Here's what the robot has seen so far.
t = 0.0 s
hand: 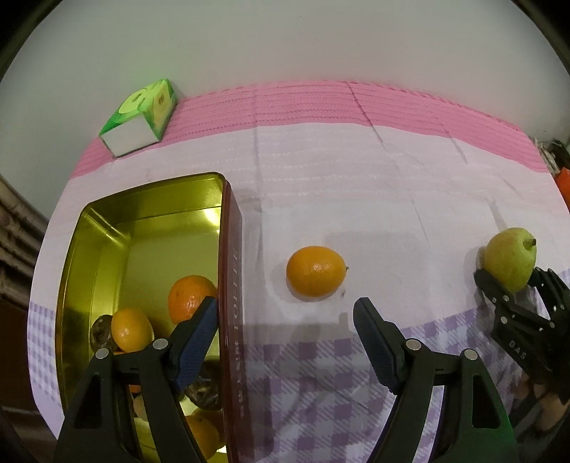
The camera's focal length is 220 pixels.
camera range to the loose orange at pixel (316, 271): 5.3 in.
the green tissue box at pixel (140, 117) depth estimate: 8.5 in.
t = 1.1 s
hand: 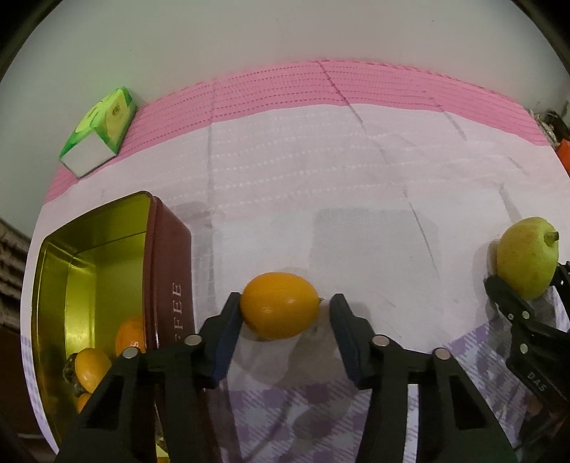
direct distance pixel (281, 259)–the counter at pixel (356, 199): 2.7 in.
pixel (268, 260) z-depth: 5.4 in.
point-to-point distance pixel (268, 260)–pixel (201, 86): 11.4 in.
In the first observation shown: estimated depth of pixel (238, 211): 7.1 in.
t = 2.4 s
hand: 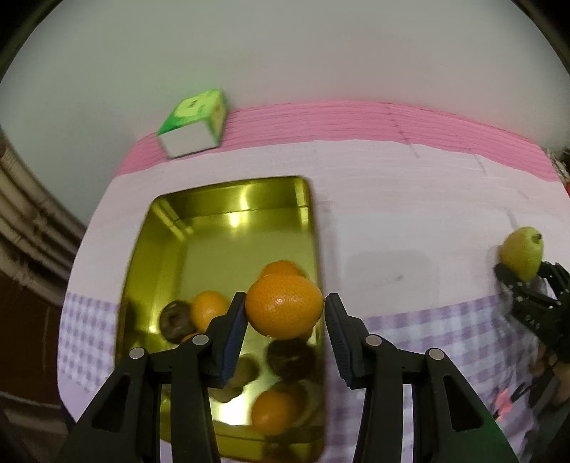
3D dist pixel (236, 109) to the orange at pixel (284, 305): 16.2 in.
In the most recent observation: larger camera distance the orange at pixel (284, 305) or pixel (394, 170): Pixel (394, 170).
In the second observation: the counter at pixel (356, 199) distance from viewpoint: 5.9 in.
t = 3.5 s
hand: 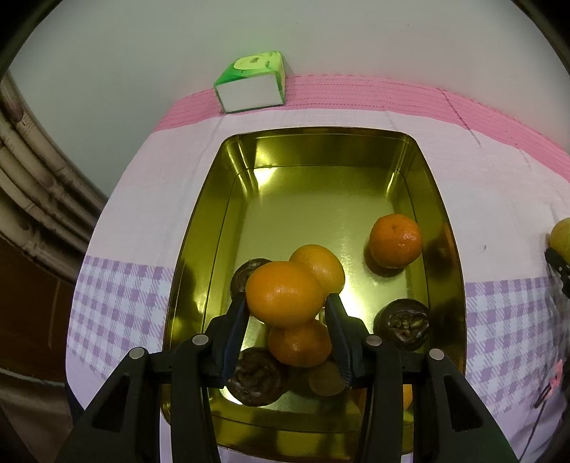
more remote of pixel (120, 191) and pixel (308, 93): Pixel (308, 93).
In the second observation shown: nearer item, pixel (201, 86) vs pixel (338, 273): Pixel (338, 273).
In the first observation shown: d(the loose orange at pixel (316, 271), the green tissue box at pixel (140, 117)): 11.7 in.
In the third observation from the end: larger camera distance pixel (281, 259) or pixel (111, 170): Pixel (111, 170).
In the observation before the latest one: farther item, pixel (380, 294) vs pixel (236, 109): Pixel (236, 109).
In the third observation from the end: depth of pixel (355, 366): 2.7 in.
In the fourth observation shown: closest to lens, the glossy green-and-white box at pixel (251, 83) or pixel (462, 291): Pixel (462, 291).
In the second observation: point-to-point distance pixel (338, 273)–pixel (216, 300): 3.1 in.
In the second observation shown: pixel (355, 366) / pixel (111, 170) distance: 12.4 in.
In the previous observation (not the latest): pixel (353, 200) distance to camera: 9.1 in.
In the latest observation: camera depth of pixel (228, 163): 7.4 in.
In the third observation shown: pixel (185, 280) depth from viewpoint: 8.1 in.
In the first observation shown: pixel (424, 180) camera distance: 7.9 in.
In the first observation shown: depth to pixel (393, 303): 5.9 in.
